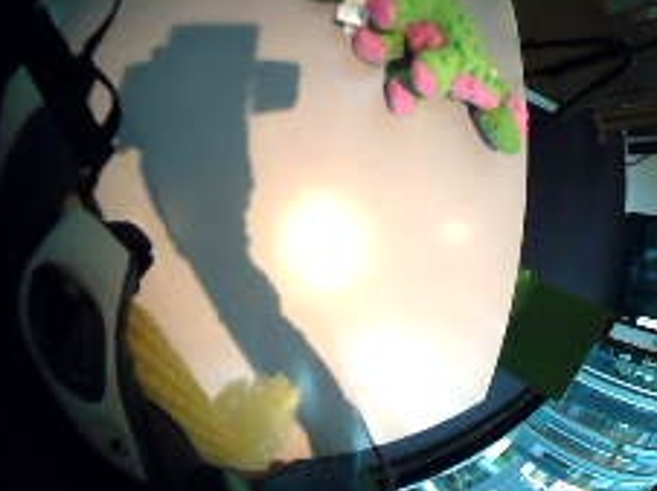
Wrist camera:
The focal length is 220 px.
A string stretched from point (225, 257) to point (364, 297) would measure 14 centimeters.
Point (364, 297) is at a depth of 22 centimeters.
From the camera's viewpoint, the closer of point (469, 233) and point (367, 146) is point (367, 146).
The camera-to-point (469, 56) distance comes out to 12 centimeters.
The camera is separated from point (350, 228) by 21 centimeters.
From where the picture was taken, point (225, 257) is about 19 centimeters away.
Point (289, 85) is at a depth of 17 centimeters.
